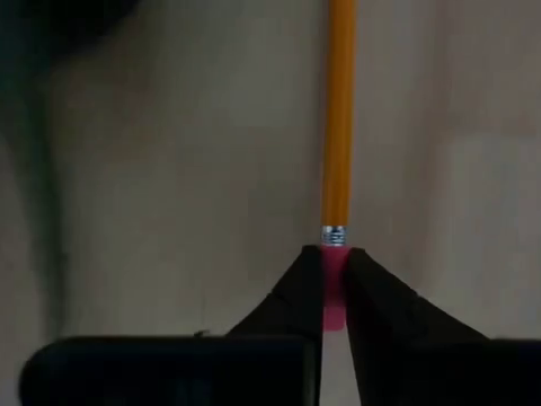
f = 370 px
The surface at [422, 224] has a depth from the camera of 4.9 inches.
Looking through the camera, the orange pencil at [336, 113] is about 4.1 inches away.
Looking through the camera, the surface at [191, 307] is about 4.6 inches away.
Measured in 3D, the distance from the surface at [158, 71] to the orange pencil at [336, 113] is 2.1 inches.
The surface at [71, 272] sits 4.4 inches from the camera.
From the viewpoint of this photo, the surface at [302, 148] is 4.6 inches away.
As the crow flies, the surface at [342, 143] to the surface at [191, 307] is 2.7 inches.
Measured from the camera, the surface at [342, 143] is 4.0 inches away.
